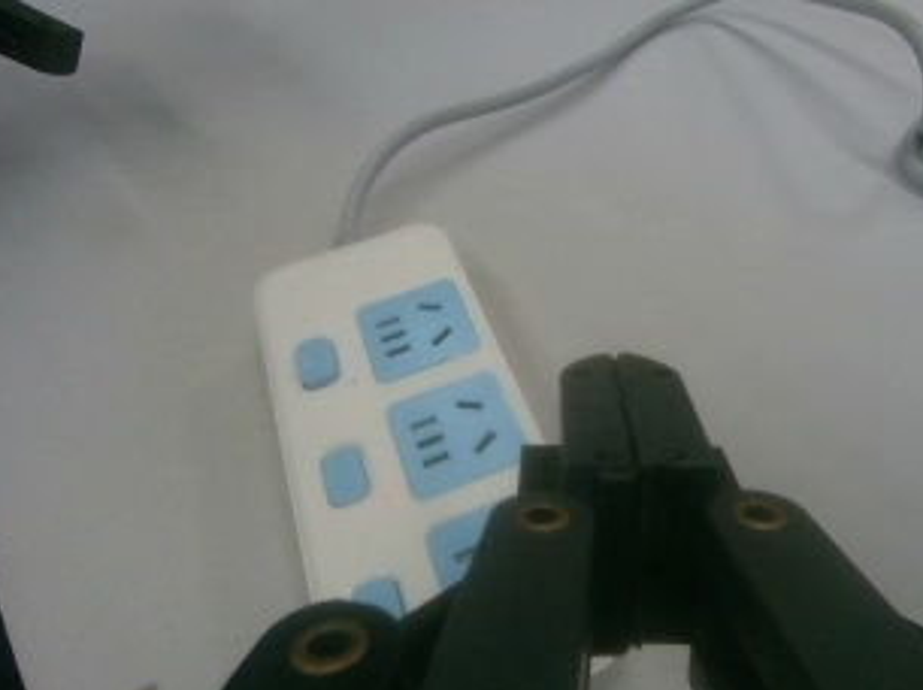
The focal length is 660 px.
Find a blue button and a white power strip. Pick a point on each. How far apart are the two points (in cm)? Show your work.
Blue button: at (313, 355), depth ≈ 20.5 cm
White power strip: at (407, 428), depth ≈ 18.9 cm
Difference in the image plane ≈ 3.9 cm
Depth difference = 20.5 - 18.9 = 1.6 cm
Straight-line distance = sqrt(difference in the image plane^2 + depth difference^2) = sqrt(3.9^2 + 1.6^2) = 4.2 cm
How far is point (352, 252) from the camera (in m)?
0.233
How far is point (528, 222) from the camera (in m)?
0.279
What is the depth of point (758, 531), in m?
0.067
